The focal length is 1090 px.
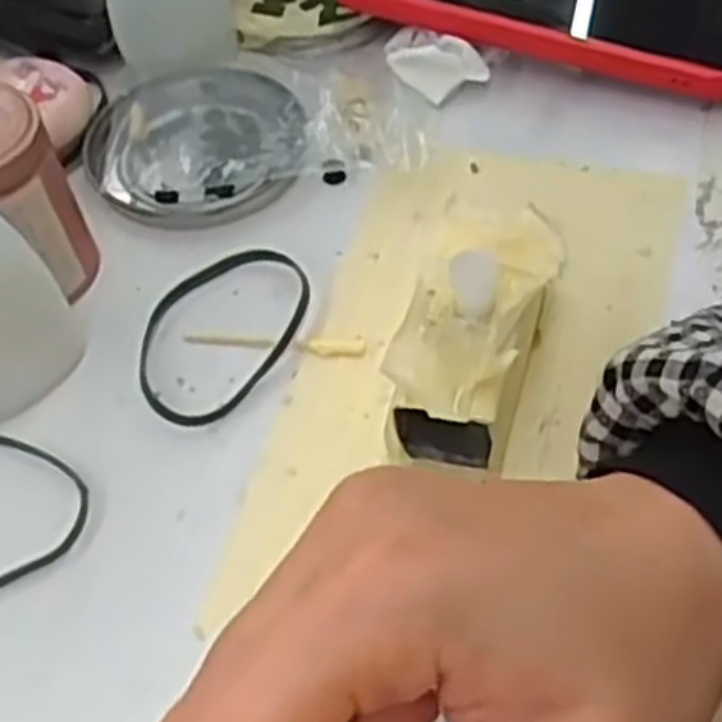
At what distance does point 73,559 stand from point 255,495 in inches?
2.04

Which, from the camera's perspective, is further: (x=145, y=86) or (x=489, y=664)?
(x=145, y=86)

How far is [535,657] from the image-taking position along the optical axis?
7.25 inches

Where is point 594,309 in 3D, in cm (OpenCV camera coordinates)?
(7.8, -1.7, 35.6)

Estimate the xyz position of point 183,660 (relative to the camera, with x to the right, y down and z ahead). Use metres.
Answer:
(-0.046, 0.079, 0.300)

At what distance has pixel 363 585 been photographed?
0.602 feet

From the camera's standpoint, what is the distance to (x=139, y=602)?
311mm

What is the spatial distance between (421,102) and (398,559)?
0.270 m

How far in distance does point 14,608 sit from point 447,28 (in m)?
0.261

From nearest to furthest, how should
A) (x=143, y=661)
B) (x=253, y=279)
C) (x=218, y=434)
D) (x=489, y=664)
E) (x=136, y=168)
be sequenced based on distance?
(x=489, y=664), (x=143, y=661), (x=218, y=434), (x=253, y=279), (x=136, y=168)

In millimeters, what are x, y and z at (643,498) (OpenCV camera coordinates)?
(59, 29, 223)

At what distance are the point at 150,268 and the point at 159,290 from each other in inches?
0.42

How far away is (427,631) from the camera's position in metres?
0.182

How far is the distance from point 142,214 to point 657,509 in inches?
9.55

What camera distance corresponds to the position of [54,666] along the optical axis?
0.991 ft

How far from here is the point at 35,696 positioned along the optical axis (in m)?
0.298

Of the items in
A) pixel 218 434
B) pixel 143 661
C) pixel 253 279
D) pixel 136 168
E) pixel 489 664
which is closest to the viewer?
pixel 489 664

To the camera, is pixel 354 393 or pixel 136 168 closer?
pixel 354 393

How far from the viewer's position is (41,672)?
0.988 feet

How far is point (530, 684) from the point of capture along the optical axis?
7.25 inches

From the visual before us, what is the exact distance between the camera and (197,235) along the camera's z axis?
391mm

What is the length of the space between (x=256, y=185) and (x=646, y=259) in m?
0.142
